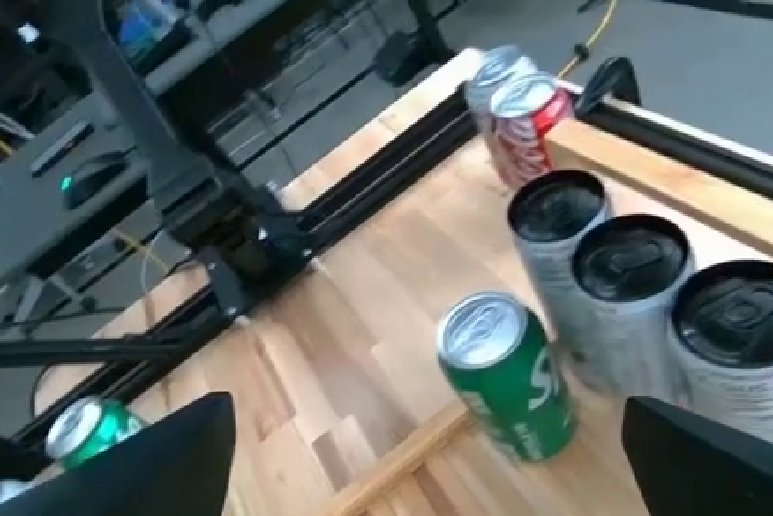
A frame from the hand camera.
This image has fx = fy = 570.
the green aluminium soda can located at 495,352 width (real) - 2.2 in
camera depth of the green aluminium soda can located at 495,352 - 12.4 in
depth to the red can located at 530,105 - 17.6 in
